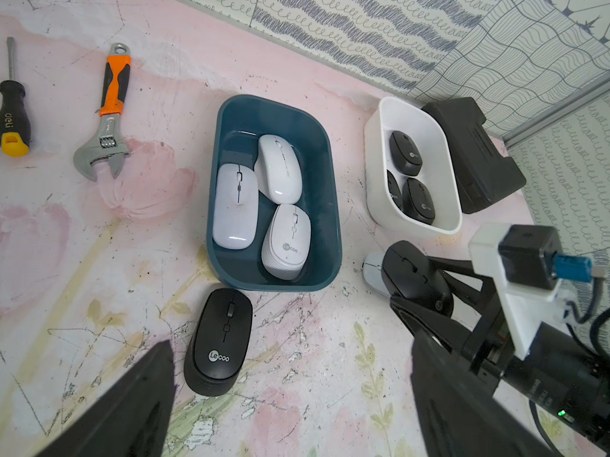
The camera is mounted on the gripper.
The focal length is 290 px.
**Question:** How far off is the teal bin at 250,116 from the hand's fingertips? A rough figure will do.
**Answer:** 36 centimetres

**Question:** how far to the black mouse at 216,351 from the fingertips
A rough figure will do.
**Answer:** 23 centimetres

**Question:** how much distance between gripper fingers and the slim glossy white computer mouse at 284,250
A rough figure will do.
**Answer:** 26 centimetres

